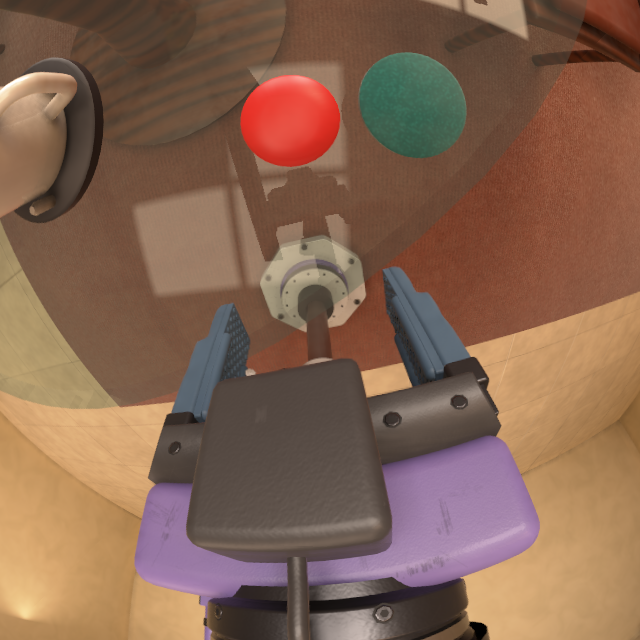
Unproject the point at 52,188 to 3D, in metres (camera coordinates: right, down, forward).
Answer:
(-0.192, -0.094, 0.127)

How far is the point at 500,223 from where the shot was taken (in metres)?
0.917

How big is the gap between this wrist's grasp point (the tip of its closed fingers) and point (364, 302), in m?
0.957

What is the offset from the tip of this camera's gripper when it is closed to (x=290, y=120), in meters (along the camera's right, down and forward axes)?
(-0.011, -0.100, -0.029)

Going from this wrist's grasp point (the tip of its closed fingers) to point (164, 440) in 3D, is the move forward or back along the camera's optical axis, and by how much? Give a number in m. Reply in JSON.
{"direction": "back", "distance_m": 0.085}

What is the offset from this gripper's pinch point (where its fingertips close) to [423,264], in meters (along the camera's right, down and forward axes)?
(0.389, -0.199, 0.854)

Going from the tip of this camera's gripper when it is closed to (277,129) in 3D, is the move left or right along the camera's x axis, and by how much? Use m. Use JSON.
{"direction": "left", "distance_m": 0.019}

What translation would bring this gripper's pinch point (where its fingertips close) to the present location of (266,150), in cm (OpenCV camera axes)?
(-2.5, -8.7, -1.8)

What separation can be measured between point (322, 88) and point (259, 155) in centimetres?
5.3

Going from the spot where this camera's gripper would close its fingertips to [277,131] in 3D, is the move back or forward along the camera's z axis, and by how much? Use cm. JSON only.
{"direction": "back", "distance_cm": 2.5}

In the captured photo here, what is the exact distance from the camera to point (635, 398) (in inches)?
91.48

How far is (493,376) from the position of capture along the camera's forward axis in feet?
4.759

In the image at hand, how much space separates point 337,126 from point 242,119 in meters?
0.053

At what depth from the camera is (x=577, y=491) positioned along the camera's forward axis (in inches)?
88.72

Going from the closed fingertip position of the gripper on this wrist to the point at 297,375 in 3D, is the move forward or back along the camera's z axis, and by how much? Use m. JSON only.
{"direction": "back", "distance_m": 0.103}

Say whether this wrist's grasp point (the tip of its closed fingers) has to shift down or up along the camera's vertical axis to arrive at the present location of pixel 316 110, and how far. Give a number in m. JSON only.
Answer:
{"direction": "up", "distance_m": 0.105}

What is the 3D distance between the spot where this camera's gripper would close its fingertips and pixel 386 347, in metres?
1.130

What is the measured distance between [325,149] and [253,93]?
5.3 centimetres

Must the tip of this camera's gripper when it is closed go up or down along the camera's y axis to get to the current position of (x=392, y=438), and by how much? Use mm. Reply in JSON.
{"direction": "down", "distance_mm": 35}

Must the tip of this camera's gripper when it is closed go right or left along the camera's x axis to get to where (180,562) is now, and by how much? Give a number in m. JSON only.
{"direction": "left", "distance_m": 0.026}
